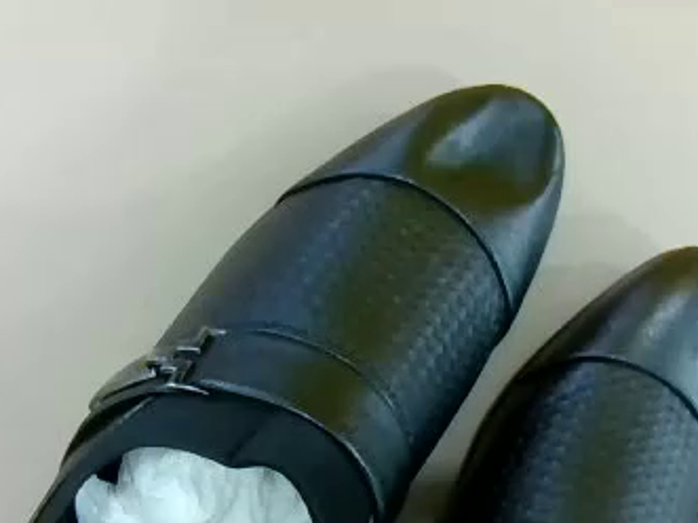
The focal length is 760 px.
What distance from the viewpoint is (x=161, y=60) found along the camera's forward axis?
0.281 metres

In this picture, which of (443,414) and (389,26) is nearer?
(443,414)

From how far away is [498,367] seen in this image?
0.267m

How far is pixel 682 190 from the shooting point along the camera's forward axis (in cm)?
29.8

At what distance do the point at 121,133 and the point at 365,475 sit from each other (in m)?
0.161

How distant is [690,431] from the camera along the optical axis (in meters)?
0.225

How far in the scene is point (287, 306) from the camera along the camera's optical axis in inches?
7.79

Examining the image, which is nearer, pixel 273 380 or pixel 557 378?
pixel 273 380

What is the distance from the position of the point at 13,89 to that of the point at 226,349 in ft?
0.518

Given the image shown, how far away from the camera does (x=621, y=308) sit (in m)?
0.248

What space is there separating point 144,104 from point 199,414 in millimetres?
145

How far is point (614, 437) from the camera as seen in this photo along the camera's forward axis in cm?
21.3

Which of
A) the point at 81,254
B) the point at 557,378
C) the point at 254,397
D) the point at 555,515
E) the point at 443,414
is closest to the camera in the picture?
the point at 254,397

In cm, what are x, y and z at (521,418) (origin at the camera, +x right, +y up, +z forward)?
(5.5, -4.9, 23.3)

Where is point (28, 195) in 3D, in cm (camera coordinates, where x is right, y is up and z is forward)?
(-11.6, 2.6, 26.1)

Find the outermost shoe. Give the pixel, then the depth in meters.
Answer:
(319, 353), 0.190 meters

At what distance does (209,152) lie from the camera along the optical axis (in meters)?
0.274

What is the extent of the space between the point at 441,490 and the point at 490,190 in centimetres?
10.2
